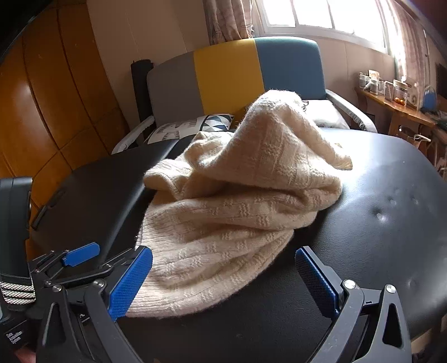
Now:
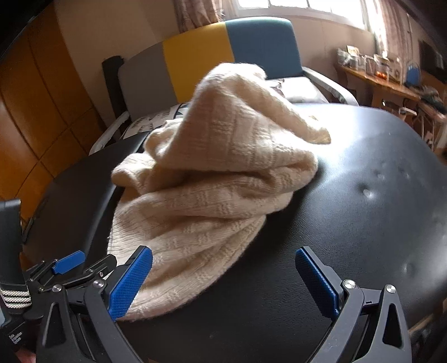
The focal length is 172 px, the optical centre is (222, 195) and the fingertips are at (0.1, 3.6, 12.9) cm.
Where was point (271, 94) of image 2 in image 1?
[310, 124]
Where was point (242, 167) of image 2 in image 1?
[284, 186]
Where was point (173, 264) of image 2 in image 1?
[208, 266]
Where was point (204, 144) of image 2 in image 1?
[253, 162]
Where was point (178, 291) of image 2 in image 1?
[213, 291]
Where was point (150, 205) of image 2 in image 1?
[189, 210]
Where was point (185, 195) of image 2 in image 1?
[227, 205]
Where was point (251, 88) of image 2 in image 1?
[296, 118]
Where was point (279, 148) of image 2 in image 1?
[315, 172]
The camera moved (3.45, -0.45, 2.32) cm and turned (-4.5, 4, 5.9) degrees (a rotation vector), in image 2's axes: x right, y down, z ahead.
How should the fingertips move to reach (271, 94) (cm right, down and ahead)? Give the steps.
Same point in image 1: (310, 124)
Lens distortion: too large to triangulate
Depth ≈ 15.6 cm
Right of the camera ≈ 5.3 cm
Down from the camera ≈ -10.9 cm
From the fingertips = (right, down, depth) − fingertips = (5.3, -10.9, 15.6) − (0.1, 3.6, 12.9) = (5.2, -14.5, 2.7) cm
Would the fingertips close on that exact spot? no
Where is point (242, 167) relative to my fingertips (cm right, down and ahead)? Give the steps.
Same point in image 1: (284, 186)
Lens distortion: too large to triangulate
Depth ≈ 16.6 cm
Right of the camera = (x − centre x) × depth / focal length = (242 − 222) × 16.6 / 172 = 1.9 cm
Down from the camera = (y − centre y) × depth / focal length = (167 − 195) × 16.6 / 172 = -2.7 cm
From the fingertips = (right, down, depth) − fingertips = (1.9, -2.7, 16.6) − (0.1, 3.6, 12.9) = (1.8, -6.3, 3.7) cm
Would the fingertips close on that exact spot? no
